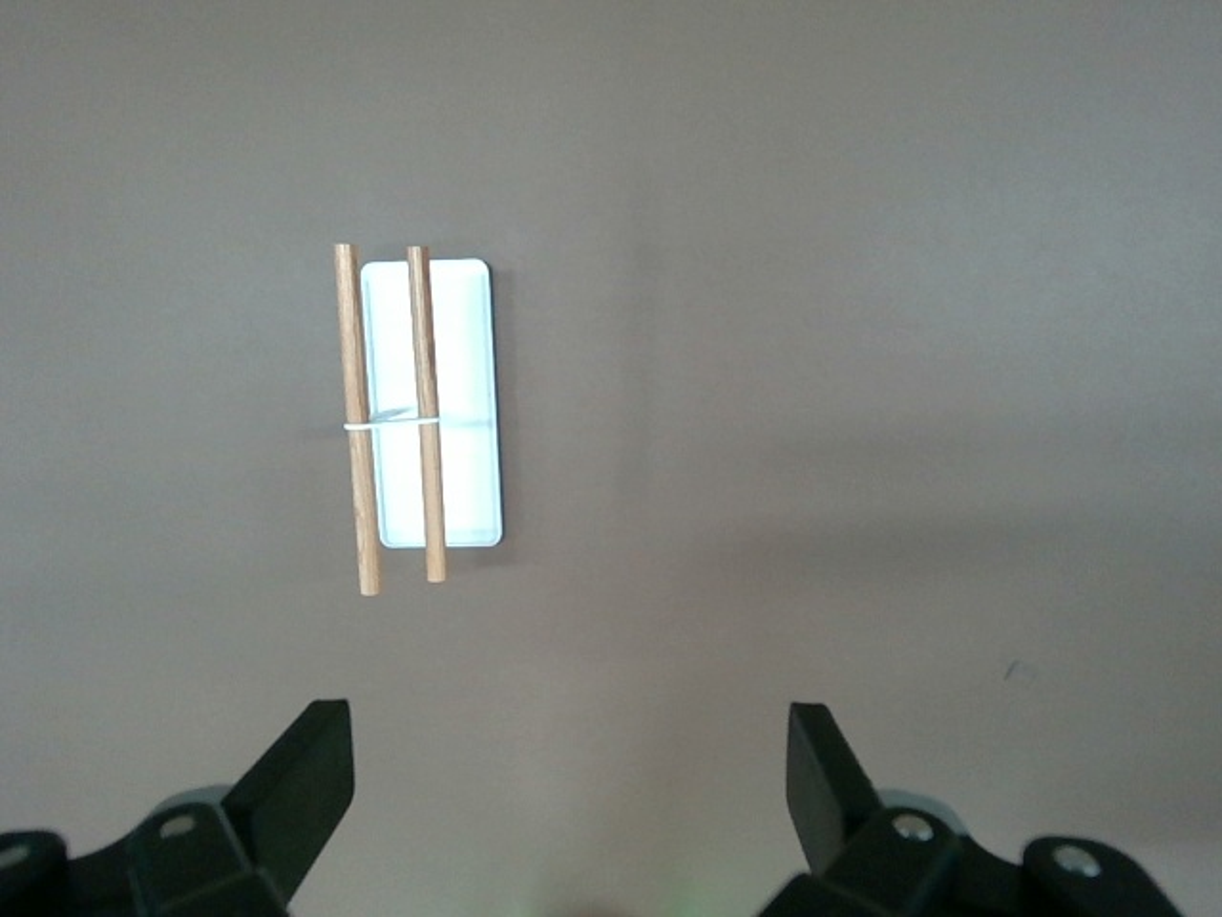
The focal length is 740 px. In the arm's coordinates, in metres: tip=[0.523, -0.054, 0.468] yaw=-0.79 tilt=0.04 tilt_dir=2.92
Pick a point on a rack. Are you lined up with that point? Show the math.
Rack: at (390, 423)
Spot straight below the gripper: (622, 480)
Gap right in the picture: about -0.157 m
Gap up in the picture: about 0.057 m
Picture right, in the arm's axes = (cos(yaw), sin(yaw)) = (cos(-0.79), sin(-0.79)) = (0.704, -0.710)
Picture up, in the arm's axes = (-sin(yaw), cos(yaw)) = (0.710, 0.704)
Move = gap right * picture right + gap up * picture up = -0.157 * (0.704, -0.710) + 0.057 * (0.710, 0.704) = (-0.070, 0.152) m
New position = tip + move = (0.523, -0.054) + (-0.070, 0.152) = (0.453, 0.098) m
Distance to move = sqrt((-0.070)^2 + 0.152^2) = 0.167 m
Lined up (within 0.02 m)? 0.167 >= 0.02, so no
